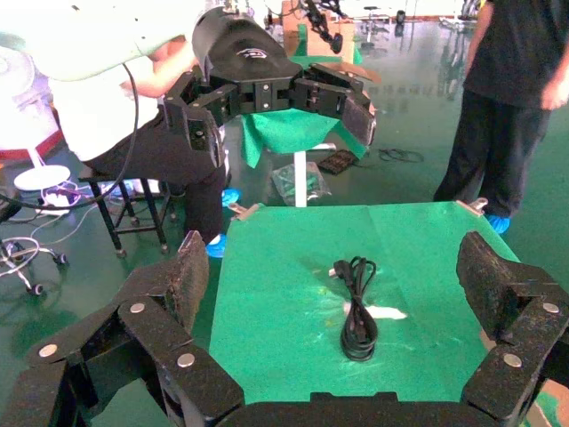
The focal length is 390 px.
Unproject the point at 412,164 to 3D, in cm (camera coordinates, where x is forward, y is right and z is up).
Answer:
(256.0, 86.4, 33.0)

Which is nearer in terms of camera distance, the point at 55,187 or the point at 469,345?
the point at 469,345

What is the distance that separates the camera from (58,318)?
173.3 centimetres

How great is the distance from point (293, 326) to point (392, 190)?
70.90 inches

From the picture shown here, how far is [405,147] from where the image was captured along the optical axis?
2759 millimetres

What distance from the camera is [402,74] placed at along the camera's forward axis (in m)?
4.074

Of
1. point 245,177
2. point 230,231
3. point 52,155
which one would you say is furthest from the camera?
point 52,155

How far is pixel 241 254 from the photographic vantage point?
0.808 metres

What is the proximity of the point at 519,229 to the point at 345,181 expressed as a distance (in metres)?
1.001

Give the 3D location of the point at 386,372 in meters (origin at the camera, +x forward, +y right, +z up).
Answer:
(0.558, 0.150, -0.234)

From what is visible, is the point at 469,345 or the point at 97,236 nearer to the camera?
the point at 469,345

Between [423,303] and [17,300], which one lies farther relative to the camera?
[17,300]

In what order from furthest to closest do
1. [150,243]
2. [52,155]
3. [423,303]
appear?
[52,155], [150,243], [423,303]

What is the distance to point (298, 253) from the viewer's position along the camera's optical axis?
0.806 m

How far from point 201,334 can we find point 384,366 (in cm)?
111.9

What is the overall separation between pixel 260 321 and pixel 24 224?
7.462 feet

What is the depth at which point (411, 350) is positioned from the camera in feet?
1.927

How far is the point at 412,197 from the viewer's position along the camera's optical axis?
2.243 meters

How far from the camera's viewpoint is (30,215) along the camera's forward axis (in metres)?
2.435

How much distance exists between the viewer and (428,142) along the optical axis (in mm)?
2820

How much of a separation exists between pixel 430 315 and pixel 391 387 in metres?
0.163

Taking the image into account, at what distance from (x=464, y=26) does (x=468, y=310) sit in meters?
5.674

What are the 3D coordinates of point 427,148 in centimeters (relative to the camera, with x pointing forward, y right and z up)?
(274.6, 103.1, 47.1)
